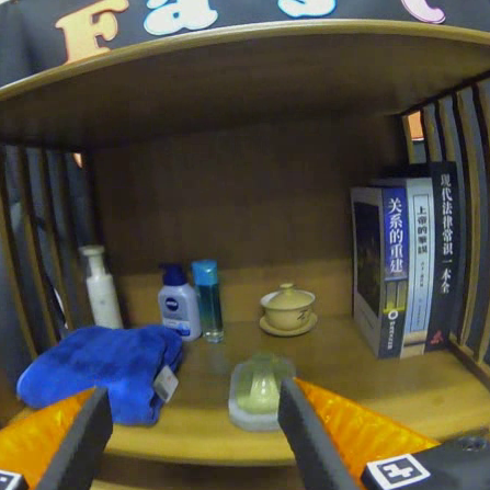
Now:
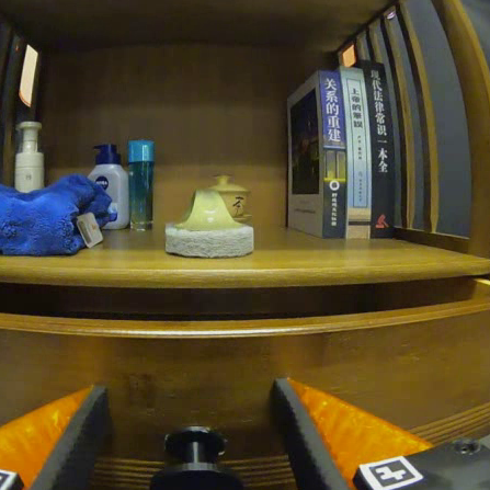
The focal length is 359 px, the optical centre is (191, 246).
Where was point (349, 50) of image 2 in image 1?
[415, 117]
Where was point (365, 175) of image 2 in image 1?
[425, 301]
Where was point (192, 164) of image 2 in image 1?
[256, 266]
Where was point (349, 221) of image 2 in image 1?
[404, 344]
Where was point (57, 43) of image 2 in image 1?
[97, 145]
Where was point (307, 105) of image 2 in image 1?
[371, 217]
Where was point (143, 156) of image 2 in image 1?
[208, 280]
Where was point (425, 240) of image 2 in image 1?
[472, 366]
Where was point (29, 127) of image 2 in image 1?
[92, 254]
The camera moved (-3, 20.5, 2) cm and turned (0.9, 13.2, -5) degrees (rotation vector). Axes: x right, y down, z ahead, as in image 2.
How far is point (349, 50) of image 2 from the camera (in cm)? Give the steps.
Same point in image 1: (415, 117)
Lens distortion: too large to triangulate
Depth: about 50.7 cm
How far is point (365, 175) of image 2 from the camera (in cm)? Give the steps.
Same point in image 1: (425, 301)
Lens distortion: too large to triangulate
Depth: about 40.4 cm
